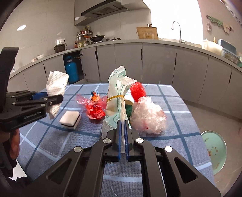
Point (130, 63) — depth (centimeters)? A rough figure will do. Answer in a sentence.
The camera is separated from point (130, 63) by 124 centimeters.
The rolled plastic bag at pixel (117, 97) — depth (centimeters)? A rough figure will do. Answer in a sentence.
The camera is separated from the rolled plastic bag at pixel (117, 97) by 14 centimeters.
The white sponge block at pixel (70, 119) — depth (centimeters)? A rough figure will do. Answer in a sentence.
The camera is separated from the white sponge block at pixel (70, 119) by 24 centimeters.
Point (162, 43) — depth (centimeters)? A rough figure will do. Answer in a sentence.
The camera is separated from point (162, 43) by 87 centimeters.
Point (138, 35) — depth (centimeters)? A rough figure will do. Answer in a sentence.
The camera is separated from point (138, 35) by 133 centimeters.
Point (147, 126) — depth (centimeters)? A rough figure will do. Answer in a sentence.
The camera is separated from point (147, 126) by 19 centimeters.
